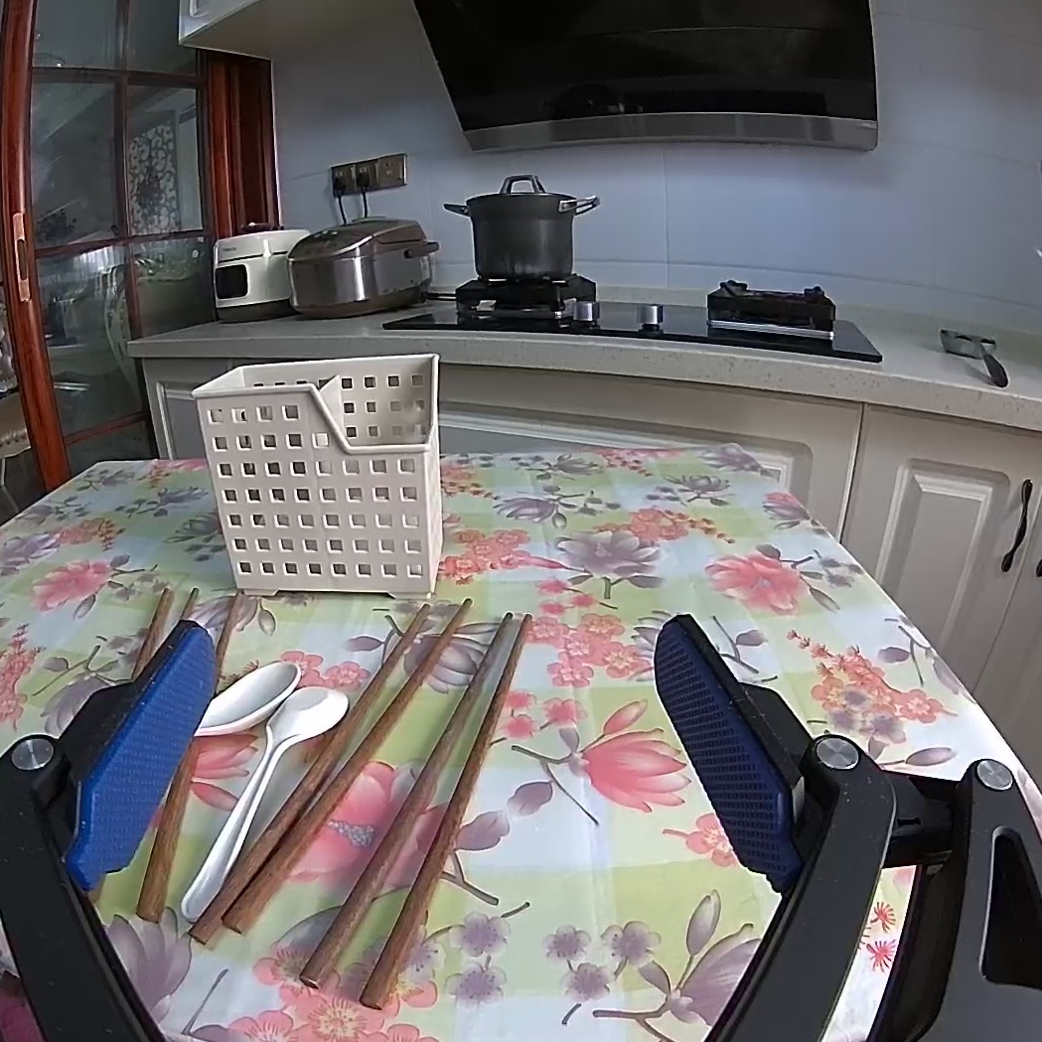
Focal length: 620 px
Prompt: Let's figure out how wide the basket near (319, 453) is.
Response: 148 mm

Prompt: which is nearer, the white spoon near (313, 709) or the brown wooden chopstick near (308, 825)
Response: The brown wooden chopstick

